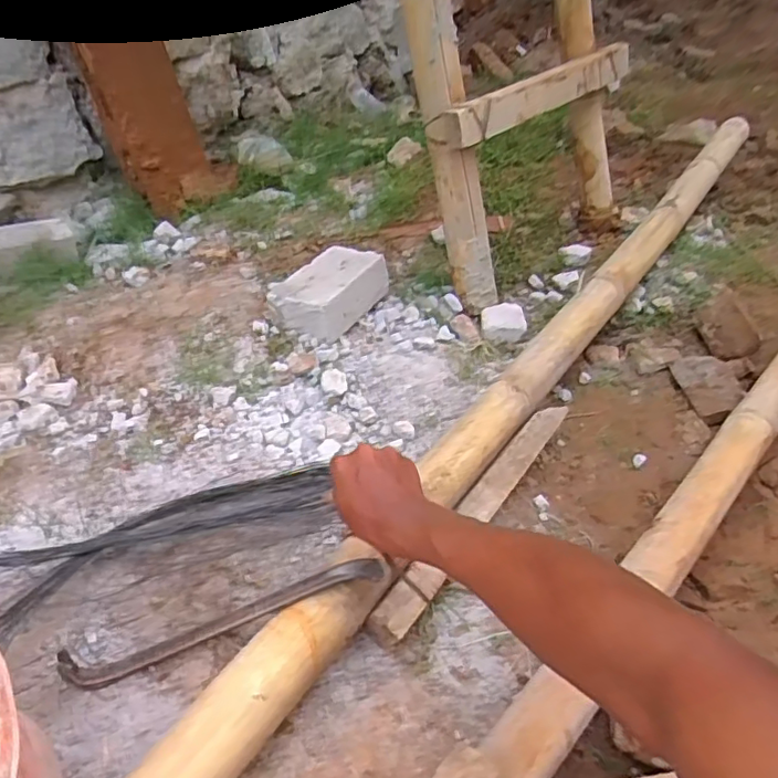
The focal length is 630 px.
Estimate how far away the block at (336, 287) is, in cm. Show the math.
Edge pixels: (282, 326), (385, 259)
True size ≈ 21.2 cm
Size in pixels = √((385 − 282)² + (326 − 259)²) = 123 px
Distance = focal length × true size ÷ size in pixels = 630 × 21.2 ÷ 123 = 108.6 cm
